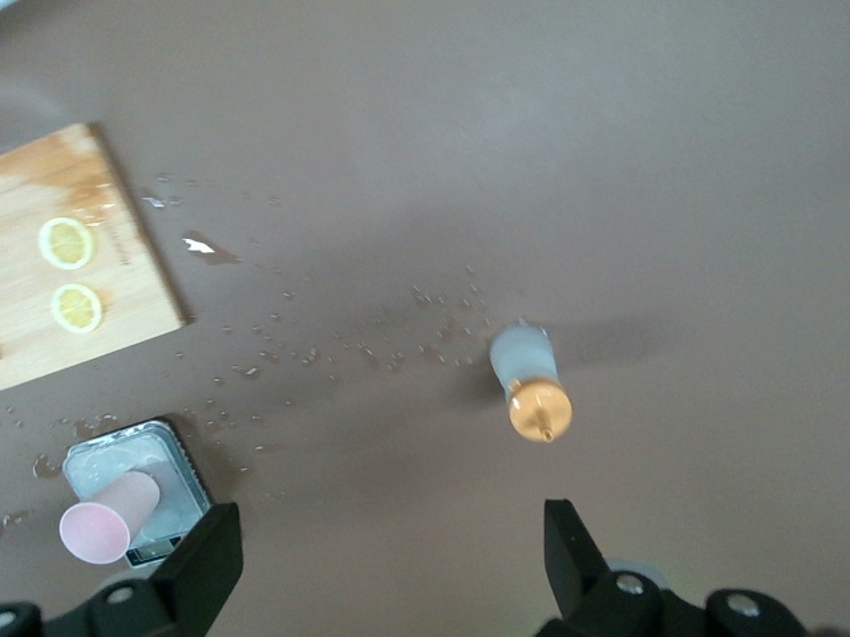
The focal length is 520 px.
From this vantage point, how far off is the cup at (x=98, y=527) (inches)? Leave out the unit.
21.1
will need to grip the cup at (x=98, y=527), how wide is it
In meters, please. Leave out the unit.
0.070
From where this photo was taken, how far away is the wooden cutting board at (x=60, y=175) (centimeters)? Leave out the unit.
55.2
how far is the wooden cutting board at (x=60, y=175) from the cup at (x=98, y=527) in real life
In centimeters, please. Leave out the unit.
38.0
